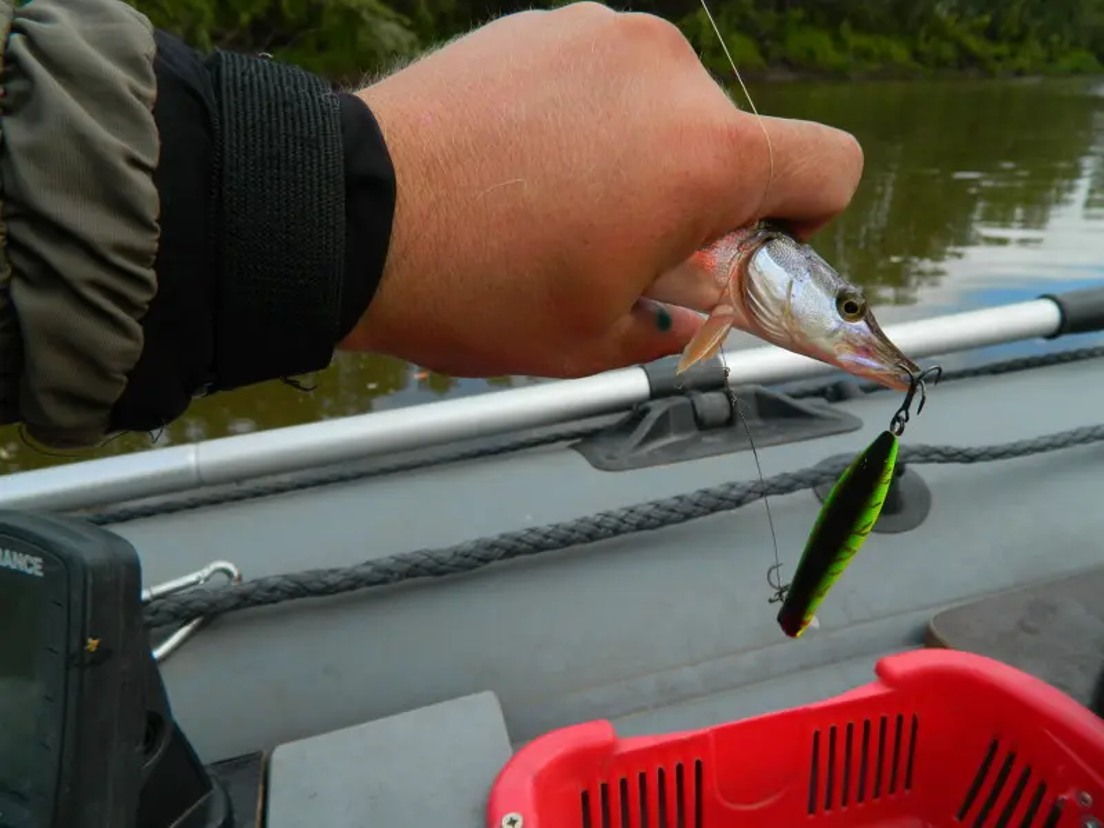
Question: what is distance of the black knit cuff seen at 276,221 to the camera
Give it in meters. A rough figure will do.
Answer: 0.35

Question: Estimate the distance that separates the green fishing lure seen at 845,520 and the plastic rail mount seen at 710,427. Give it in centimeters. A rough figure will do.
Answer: 29

